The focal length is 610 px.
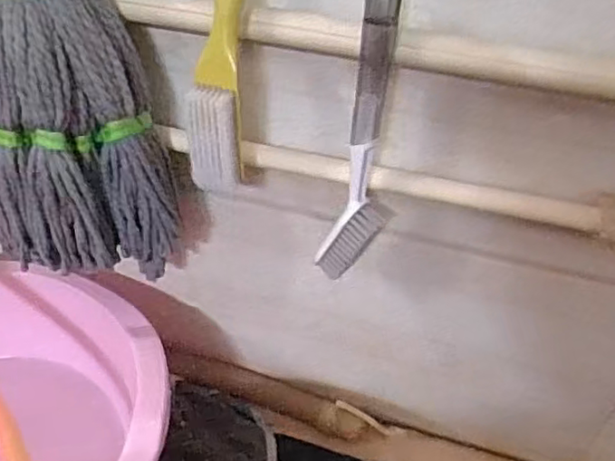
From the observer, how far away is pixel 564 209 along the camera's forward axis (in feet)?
1.69

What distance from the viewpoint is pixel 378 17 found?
408 millimetres

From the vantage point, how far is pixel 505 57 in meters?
0.45

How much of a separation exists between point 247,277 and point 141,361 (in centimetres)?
15.0

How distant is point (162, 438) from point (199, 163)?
0.24 meters

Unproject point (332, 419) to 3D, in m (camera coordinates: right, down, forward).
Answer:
(0.029, 0.223, 0.714)

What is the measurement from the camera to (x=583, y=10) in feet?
1.37

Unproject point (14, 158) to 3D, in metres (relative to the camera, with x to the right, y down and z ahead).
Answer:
(-0.232, -0.057, 0.469)

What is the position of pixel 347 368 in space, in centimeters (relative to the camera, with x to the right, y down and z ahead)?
(4.7, 16.5, 72.9)

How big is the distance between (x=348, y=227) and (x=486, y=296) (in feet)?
0.62

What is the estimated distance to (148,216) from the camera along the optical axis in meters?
0.52

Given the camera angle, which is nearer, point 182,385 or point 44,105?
point 44,105

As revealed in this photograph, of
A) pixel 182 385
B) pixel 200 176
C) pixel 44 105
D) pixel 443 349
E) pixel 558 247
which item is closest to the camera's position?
pixel 44 105

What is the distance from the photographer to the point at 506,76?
45.8 cm

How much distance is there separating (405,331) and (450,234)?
14.2 cm

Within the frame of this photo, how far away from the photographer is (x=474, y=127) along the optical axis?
1.628 ft

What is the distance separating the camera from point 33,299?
0.67 m

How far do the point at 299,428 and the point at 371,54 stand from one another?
463 mm

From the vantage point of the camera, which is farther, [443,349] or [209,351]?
[209,351]

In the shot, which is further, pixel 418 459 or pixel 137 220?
pixel 418 459

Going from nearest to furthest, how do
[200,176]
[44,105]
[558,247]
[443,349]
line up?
[44,105] < [200,176] < [558,247] < [443,349]

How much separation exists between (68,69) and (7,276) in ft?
1.10

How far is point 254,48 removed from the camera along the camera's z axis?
50.3cm
